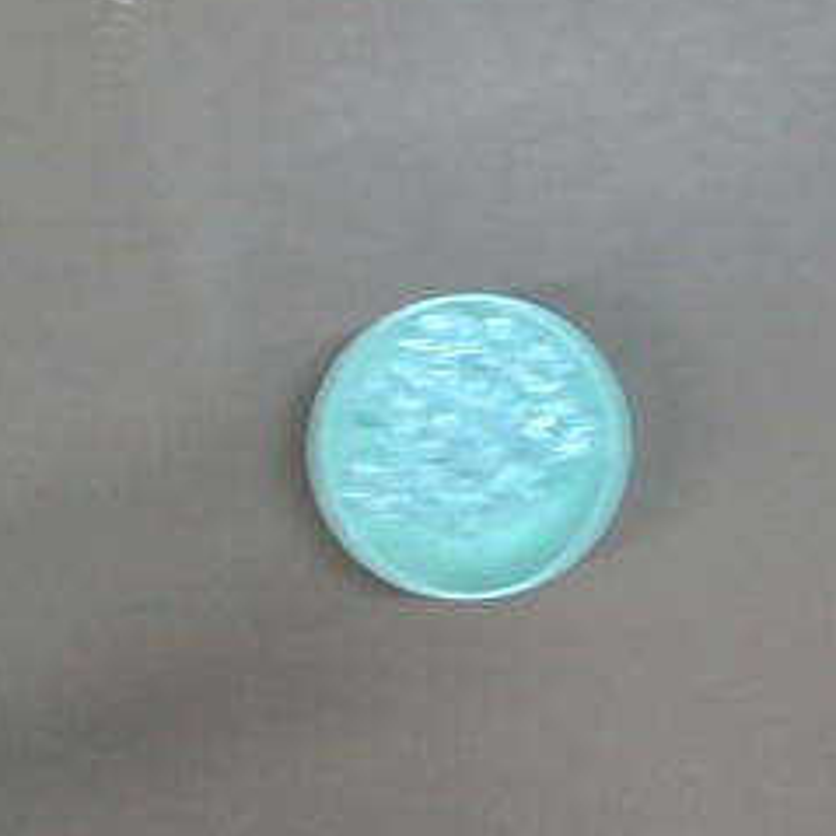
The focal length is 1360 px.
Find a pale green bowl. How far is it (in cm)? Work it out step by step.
Pixel: (526, 543)
Opposite edges: (309, 447), (631, 447)
Size in pixels = 631 − 309 = 322 px
True size ≈ 14.0 cm
Distance from the camera = focal length × true size / size in pixels = 1360 × 14.0 / 322 = 59.1 cm
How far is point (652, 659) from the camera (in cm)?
66.1
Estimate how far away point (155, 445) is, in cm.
62.5
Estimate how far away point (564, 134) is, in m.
0.629
